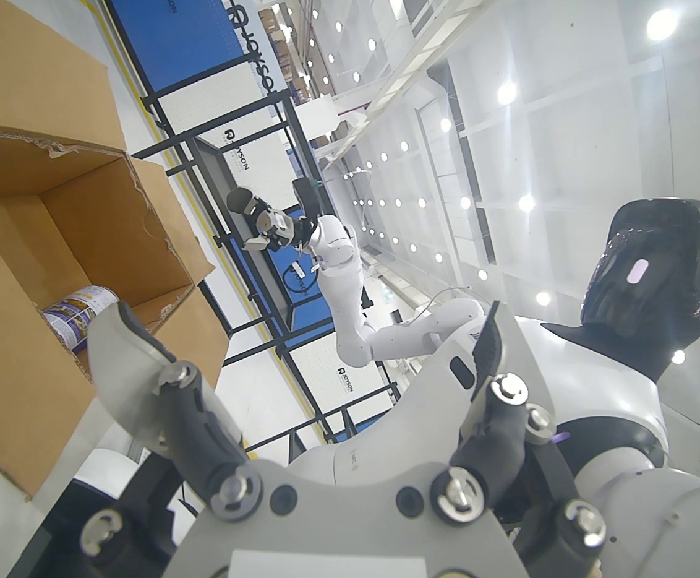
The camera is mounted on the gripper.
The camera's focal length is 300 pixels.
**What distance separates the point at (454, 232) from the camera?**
~6.48 meters.

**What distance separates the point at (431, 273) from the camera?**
~7.33 meters.

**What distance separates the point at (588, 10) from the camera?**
~3.59 meters.

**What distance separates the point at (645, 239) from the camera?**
~0.40 meters.

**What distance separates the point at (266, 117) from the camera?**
~2.81 meters.

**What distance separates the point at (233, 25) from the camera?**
~2.56 meters.

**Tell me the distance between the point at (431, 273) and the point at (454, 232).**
~1.25 meters.

